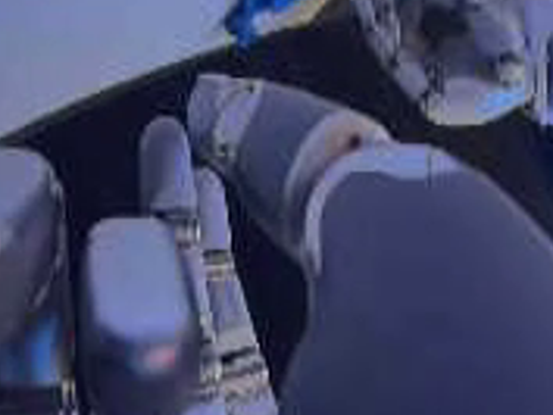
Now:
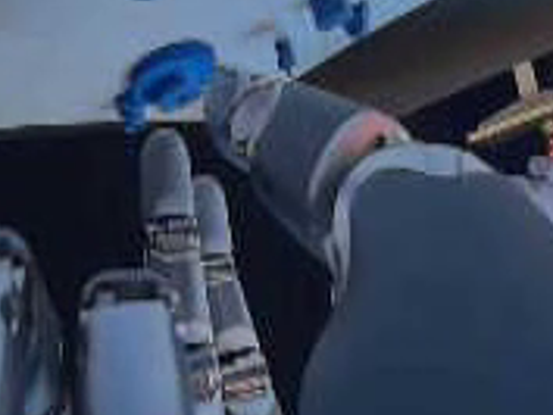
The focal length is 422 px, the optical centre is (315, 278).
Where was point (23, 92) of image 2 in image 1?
[147, 31]
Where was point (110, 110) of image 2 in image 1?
[221, 33]
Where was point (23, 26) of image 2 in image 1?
out of view
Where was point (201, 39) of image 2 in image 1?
out of view
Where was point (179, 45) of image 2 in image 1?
out of view
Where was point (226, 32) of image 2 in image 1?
out of view
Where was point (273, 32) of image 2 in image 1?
out of view
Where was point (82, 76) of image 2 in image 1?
out of view
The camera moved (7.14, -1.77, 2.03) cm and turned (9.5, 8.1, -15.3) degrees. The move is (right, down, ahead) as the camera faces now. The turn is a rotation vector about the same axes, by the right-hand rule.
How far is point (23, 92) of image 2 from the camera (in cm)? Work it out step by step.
Match in image 1: (147, 31)
Lens distortion: too large to triangulate
Depth ~ 20.4 cm
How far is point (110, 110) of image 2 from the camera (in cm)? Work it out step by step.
Match in image 1: (221, 33)
Lens distortion: too large to triangulate
Depth ~ 28.4 cm
